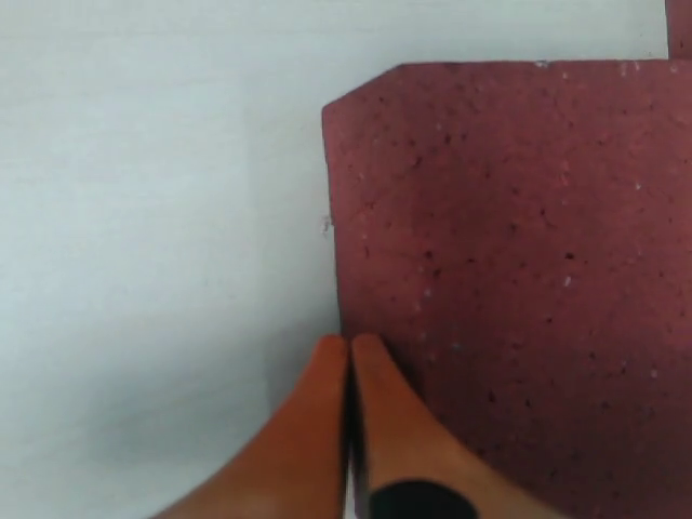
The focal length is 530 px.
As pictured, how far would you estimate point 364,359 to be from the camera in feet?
0.334

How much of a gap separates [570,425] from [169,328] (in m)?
0.096

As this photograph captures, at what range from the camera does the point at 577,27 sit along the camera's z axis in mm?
179

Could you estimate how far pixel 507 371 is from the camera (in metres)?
0.109

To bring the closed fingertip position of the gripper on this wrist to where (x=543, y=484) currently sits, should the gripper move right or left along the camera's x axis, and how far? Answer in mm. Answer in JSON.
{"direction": "right", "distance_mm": 40}

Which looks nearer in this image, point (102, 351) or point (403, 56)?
point (102, 351)

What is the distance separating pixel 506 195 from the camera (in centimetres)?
10.9

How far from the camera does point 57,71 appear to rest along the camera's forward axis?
12.3cm

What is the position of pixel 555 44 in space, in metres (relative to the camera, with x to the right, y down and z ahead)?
(0.069, -0.062, 0.176)

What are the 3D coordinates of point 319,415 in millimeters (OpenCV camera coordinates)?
(-4, 28, 83)

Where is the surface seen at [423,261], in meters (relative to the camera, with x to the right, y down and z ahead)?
(0.015, 0.005, 0.104)

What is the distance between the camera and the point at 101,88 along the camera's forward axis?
12.7 centimetres

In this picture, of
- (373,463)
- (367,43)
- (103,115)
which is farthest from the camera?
(367,43)

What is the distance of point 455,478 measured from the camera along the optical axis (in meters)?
0.066

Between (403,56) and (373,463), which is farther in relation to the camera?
(403,56)

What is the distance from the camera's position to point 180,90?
13.4cm

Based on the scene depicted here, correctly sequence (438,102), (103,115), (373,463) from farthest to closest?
(103,115) > (438,102) > (373,463)

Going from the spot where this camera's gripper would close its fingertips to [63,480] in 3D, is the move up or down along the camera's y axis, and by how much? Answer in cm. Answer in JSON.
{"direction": "down", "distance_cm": 2.6}

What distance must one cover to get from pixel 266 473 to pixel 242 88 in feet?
0.330

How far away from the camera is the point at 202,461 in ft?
0.457

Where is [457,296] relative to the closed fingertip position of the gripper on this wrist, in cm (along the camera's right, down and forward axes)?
(2.1, -2.0, -1.4)

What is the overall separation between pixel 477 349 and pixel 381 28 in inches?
3.77

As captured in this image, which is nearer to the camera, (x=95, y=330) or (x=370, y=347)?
(x=370, y=347)

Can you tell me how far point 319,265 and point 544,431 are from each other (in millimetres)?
69

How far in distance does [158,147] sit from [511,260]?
0.288ft

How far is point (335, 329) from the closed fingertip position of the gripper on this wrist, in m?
0.031

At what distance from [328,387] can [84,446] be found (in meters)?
0.074
